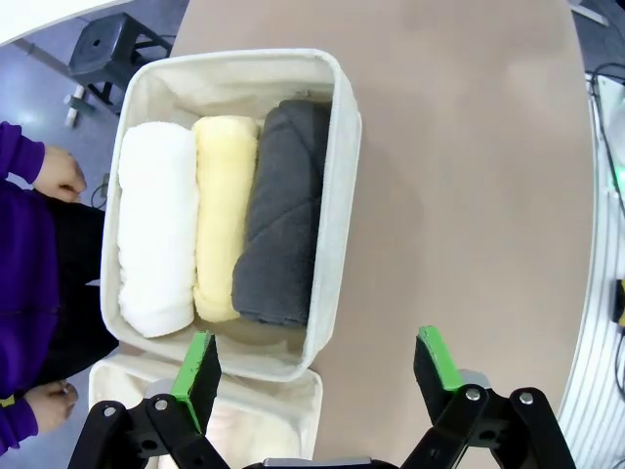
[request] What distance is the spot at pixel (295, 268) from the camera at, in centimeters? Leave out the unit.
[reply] 30.4
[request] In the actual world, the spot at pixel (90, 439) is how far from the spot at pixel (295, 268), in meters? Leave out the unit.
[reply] 0.238
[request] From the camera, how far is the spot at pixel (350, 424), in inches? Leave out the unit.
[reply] 15.0
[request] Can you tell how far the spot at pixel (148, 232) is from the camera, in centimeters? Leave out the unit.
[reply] 32.6
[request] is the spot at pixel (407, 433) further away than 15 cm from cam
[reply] Yes.
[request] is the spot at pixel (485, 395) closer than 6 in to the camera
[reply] Yes.
